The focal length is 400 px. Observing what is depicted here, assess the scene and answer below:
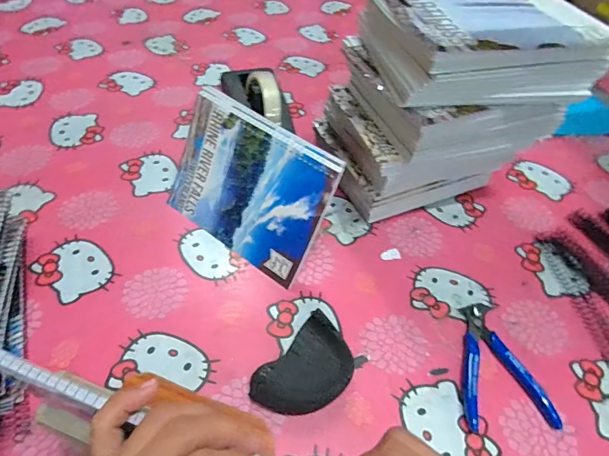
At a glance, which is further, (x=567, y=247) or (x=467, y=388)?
(x=567, y=247)

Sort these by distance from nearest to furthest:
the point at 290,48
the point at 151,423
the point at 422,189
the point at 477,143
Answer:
the point at 151,423 → the point at 477,143 → the point at 422,189 → the point at 290,48

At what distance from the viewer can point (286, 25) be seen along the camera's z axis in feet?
2.854

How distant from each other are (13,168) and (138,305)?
28.9cm

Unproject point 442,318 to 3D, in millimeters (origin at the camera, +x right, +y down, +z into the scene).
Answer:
(148, 98, 447)

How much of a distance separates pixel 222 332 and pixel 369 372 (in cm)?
15.1

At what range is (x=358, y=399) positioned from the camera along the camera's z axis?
14.99 inches

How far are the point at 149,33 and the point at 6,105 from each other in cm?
32.4

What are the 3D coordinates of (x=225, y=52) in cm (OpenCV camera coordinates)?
(-15.6, -34.2, 77.3)

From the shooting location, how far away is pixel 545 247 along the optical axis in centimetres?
52.9

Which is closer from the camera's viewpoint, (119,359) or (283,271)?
(119,359)

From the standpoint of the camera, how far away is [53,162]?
1.738 feet

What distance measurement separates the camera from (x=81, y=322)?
0.391m

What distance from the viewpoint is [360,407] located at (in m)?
0.376

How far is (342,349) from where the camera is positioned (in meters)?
0.390

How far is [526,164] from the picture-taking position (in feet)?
2.094

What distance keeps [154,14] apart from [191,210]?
23.64 inches

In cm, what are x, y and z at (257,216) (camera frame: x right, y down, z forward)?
(-5.4, -1.3, 44.6)

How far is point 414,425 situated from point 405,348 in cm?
7.4

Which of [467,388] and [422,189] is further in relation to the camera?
[422,189]

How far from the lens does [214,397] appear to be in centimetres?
36.2

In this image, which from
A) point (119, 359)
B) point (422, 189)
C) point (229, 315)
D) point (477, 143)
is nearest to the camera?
point (119, 359)

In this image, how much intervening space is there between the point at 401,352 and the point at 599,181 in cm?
44.4
